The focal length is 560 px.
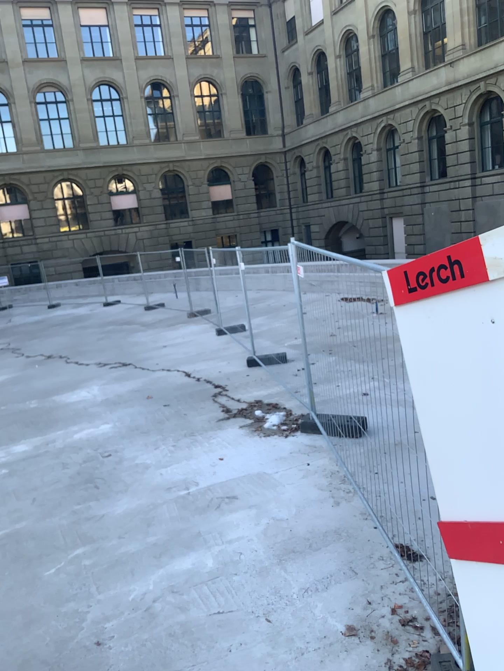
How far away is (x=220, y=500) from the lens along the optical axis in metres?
4.58

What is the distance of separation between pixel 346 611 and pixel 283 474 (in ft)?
5.52

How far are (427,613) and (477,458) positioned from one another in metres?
1.65

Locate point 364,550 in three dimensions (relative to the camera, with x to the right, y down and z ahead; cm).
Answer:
(77, 150, 379)

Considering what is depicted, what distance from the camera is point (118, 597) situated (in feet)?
11.7

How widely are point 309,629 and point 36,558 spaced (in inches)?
83.4

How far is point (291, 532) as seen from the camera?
4062 mm

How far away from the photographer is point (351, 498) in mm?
4445

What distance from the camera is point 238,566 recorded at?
3746mm

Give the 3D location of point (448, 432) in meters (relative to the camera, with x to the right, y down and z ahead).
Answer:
(0.72, 0.38, 2.05)

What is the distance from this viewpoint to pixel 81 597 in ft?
11.9

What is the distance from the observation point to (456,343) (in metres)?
1.98

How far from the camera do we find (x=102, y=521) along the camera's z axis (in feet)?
14.7

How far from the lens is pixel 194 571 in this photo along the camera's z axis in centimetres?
374

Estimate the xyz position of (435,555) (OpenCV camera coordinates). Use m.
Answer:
(1.20, 1.48, 3.65)
